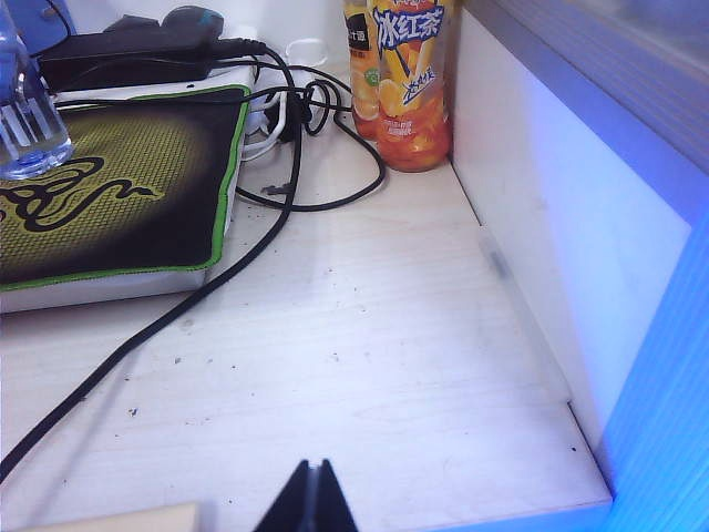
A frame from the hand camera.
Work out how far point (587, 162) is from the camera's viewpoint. 217 mm.
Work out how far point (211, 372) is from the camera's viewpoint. 290 mm.
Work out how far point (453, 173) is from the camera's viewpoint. 438 mm.
